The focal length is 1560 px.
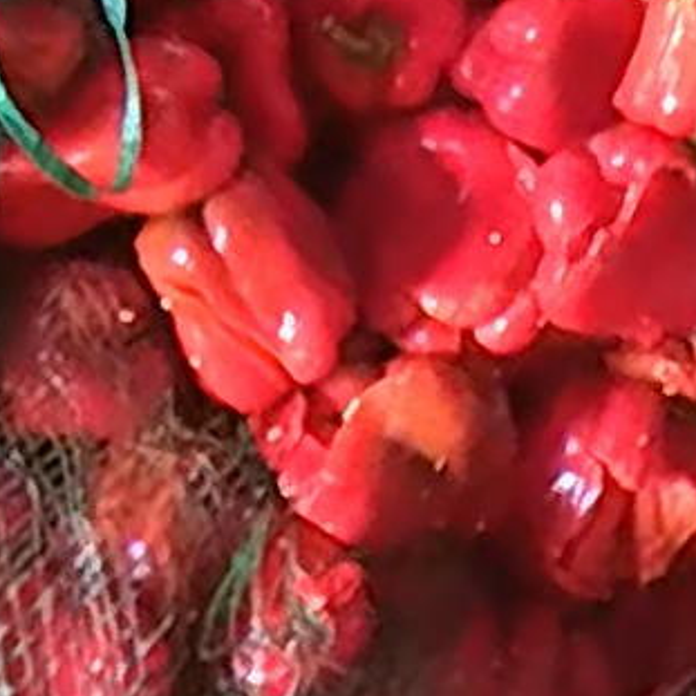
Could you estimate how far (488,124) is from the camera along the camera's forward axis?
0.69 m

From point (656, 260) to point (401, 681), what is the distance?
20.3 cm

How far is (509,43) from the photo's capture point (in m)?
0.68

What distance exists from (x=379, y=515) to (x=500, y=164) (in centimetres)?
16.3

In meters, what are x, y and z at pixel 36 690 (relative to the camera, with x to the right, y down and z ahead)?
(-0.114, 0.125, 0.592)

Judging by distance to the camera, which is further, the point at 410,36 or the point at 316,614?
the point at 410,36

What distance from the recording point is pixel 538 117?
67.2 cm

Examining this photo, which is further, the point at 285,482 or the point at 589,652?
the point at 589,652

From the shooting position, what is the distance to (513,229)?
678mm

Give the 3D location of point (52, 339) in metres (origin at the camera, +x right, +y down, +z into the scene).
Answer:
(-0.122, -0.004, 0.647)

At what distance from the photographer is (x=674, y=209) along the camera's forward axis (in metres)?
0.65

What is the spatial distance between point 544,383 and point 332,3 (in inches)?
7.73

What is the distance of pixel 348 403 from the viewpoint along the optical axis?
26.40 inches

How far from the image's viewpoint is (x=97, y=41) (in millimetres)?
613

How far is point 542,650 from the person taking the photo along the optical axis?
0.71m

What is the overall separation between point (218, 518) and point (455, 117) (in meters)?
0.21

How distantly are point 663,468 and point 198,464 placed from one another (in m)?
0.20

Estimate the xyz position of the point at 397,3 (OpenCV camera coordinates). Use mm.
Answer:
(22, -152, 675)

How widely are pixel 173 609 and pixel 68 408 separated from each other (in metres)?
0.09

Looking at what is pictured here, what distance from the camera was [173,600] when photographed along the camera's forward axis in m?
0.62
